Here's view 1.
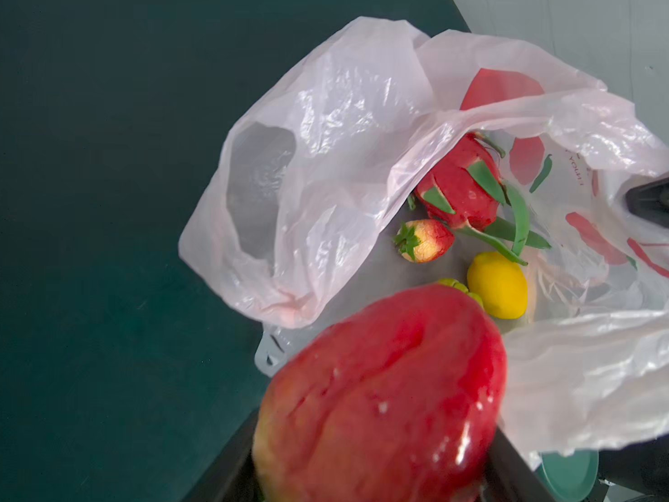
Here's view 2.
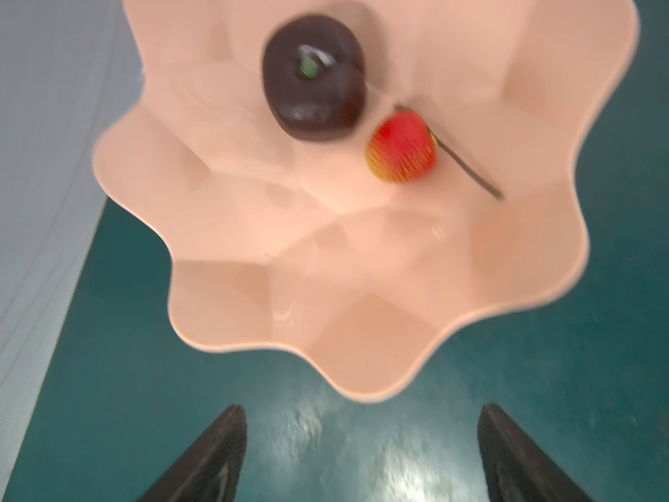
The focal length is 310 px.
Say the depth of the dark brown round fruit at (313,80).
~16 cm.
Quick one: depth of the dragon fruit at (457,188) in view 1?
~33 cm.
